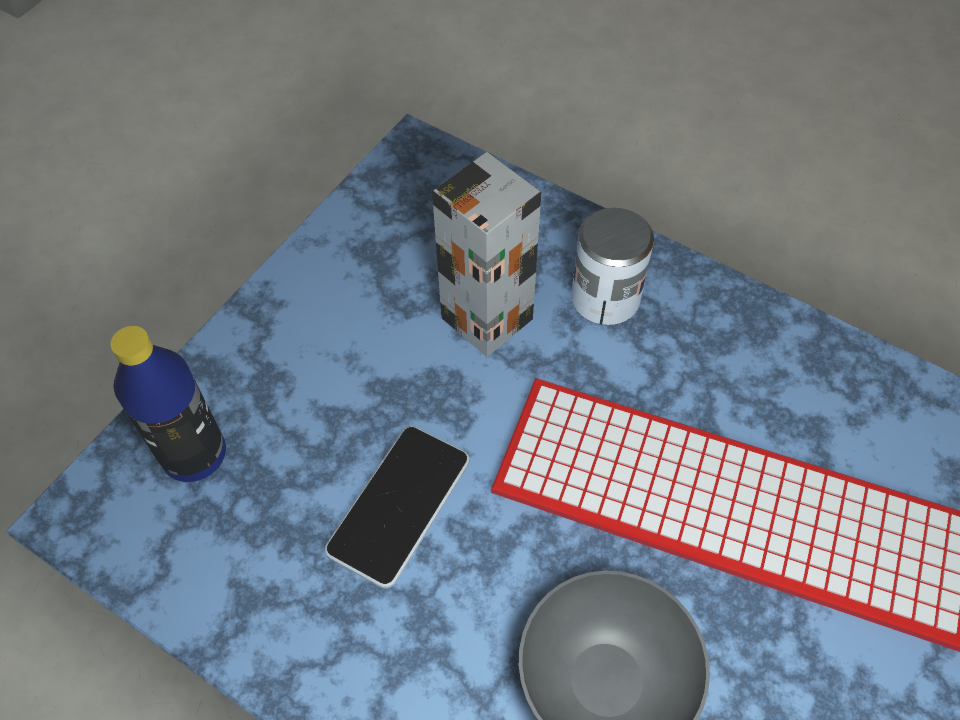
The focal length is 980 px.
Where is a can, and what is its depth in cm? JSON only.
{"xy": [611, 265], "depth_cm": 94.7}
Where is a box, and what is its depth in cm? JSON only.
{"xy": [486, 251], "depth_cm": 86.7}
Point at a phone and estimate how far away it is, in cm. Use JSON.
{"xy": [397, 506], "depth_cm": 92.3}
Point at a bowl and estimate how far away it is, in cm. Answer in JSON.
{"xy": [613, 652], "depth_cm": 85.3}
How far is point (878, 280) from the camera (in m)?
1.841
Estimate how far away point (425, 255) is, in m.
1.090
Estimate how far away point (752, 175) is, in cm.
198.2
